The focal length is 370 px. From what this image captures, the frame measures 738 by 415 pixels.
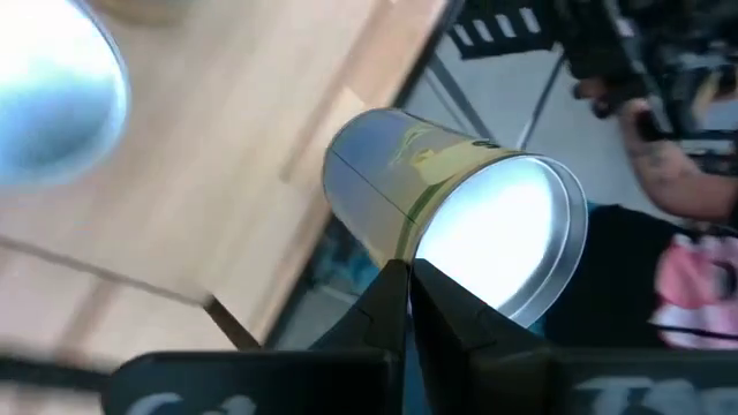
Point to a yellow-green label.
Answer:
(422, 172)

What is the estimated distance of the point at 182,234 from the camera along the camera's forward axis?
240 mm

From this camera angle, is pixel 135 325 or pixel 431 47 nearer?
pixel 135 325

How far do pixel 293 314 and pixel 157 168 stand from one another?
0.192 metres

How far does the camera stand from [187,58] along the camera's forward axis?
0.225 meters

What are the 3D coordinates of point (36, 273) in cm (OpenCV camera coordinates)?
(-21.0, 3.9, 23.1)

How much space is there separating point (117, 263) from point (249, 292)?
0.123 m

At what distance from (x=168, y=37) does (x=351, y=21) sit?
0.138m

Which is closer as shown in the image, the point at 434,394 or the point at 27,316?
the point at 434,394

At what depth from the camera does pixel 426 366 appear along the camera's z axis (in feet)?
0.285

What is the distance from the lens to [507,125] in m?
2.033

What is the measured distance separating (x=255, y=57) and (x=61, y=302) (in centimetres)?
20.6

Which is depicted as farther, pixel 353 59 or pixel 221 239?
pixel 353 59

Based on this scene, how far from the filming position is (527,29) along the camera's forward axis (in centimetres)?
60.5

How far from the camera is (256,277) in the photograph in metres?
0.329

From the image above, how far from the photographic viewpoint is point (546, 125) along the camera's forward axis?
2.270 meters

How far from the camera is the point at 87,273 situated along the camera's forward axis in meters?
0.248

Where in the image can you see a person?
(692, 265)

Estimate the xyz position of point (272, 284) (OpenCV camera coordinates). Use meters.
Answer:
(-0.091, 0.067, 0.341)
